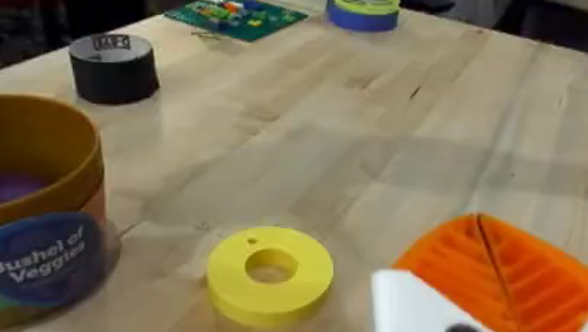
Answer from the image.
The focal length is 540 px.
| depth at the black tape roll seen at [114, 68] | 23.6 in |
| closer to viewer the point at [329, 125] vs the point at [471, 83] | the point at [329, 125] |
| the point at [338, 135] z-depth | 23.1 in |
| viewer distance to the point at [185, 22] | 33.8 in |
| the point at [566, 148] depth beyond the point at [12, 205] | 11.4 in |
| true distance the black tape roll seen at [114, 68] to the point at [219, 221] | 9.6 in |
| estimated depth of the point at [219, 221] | 17.8 in |
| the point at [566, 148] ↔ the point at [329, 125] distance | 10.7 in |
